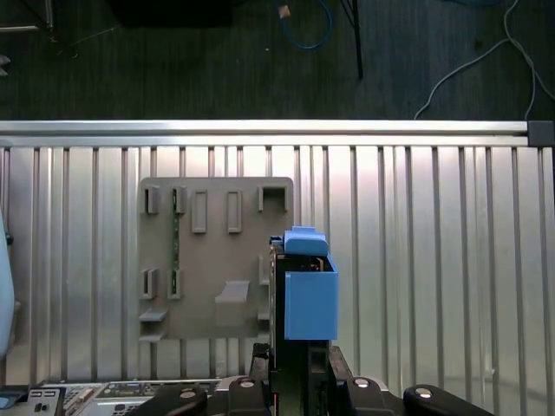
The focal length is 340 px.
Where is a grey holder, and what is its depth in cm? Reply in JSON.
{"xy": [206, 229], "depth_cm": 45.9}
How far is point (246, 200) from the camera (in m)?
0.464
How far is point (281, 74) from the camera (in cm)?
130.4
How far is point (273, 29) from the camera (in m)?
1.308
